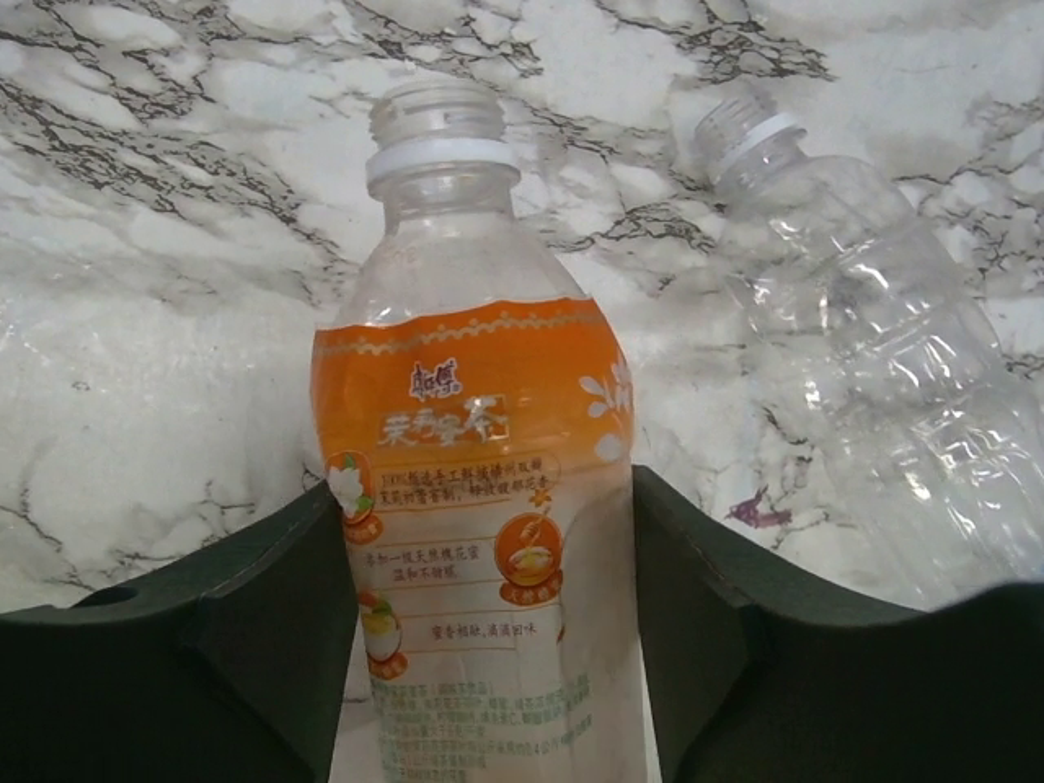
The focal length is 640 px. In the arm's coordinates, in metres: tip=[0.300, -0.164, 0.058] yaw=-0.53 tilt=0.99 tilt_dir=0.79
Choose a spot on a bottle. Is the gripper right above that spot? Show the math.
Bottle: at (473, 382)
Going straight down, the gripper lands at: (498, 480)
Error right in the image: about -0.018 m
Error up in the image: about 0.019 m
Image right, in the arm's axes = (cos(yaw), sin(yaw)) = (cos(-0.53), sin(-0.53)) = (0.863, -0.506)
Image up, in the arm's axes = (-sin(yaw), cos(yaw)) = (0.506, 0.863)
Move = error right * image right + error up * image up = -0.018 * (0.863, -0.506) + 0.019 * (0.506, 0.863) = (-0.006, 0.026) m
Target = tip + move = (0.300, -0.164) + (-0.006, 0.026) = (0.294, -0.138) m
Distance to move = sqrt((-0.006)^2 + 0.026^2) = 0.027 m
Lined up (within 0.02 m)? 0.027 >= 0.02, so no
